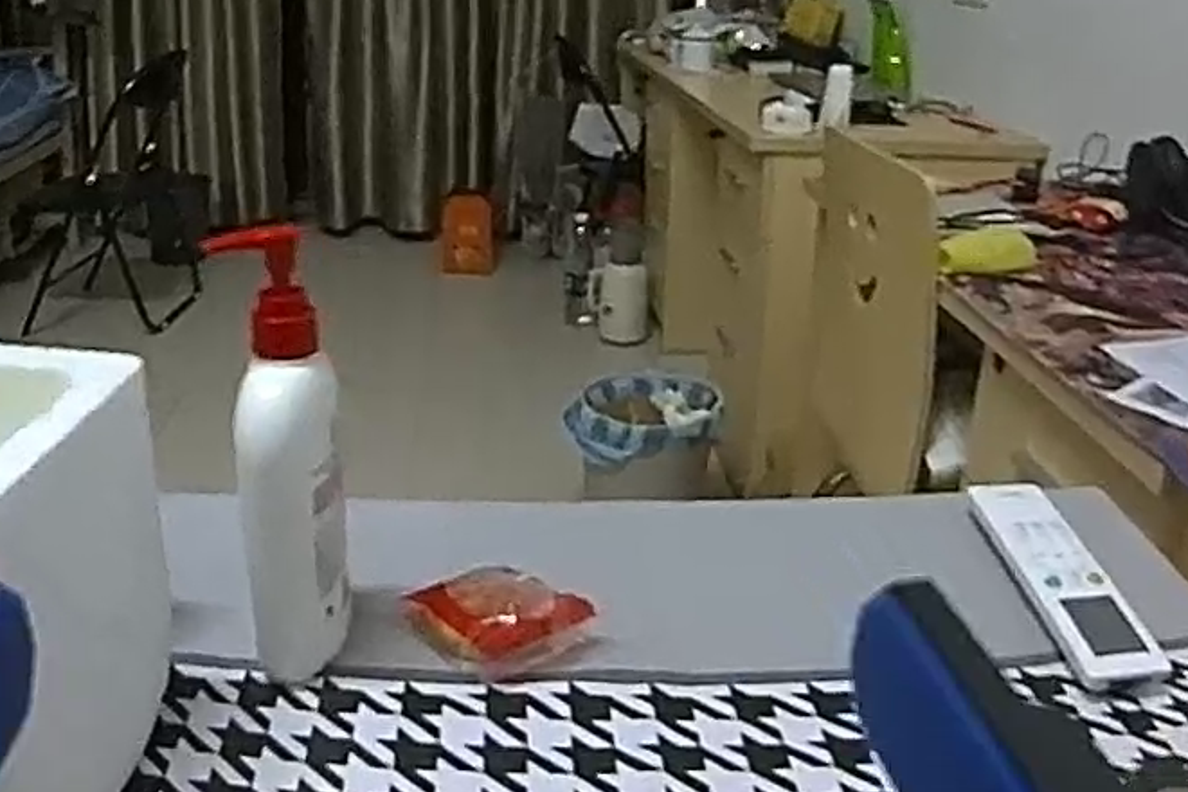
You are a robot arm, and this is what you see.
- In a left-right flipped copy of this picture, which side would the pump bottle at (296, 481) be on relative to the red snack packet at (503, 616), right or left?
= right
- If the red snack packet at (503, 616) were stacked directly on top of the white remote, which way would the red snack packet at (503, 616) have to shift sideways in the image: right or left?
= right
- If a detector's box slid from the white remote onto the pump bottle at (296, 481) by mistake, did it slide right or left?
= left
